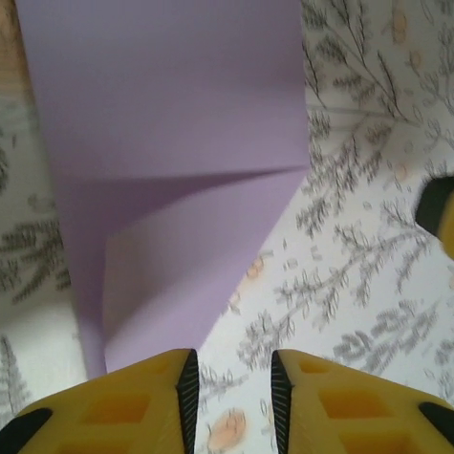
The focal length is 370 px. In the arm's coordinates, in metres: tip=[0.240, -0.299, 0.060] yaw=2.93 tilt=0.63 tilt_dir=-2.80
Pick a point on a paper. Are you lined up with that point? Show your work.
Paper: at (170, 102)
Where the gripper would land if it went straight down: (166, 312)
Gap right in the picture ≈ 0.003 m
Gap up in the picture ≈ 0.072 m
Picture right, in the arm's axes = (cos(yaw), sin(yaw)) = (cos(2.93), sin(2.93)) = (-0.978, 0.210)
Picture up, in the arm's axes = (-sin(yaw), cos(yaw)) = (-0.210, -0.978)
Move = gap right × picture right + gap up × picture up = 0.003 × (-0.978, 0.210) + 0.072 × (-0.210, -0.978) = (-0.018, -0.070) m
New position = tip + move = (0.240, -0.299) + (-0.018, -0.070) = (0.222, -0.369) m
Distance to move = √((-0.018)² + (-0.070)²) = 0.072 m
Lined up (within 0.02 m)? 0.072 ≥ 0.02, so no
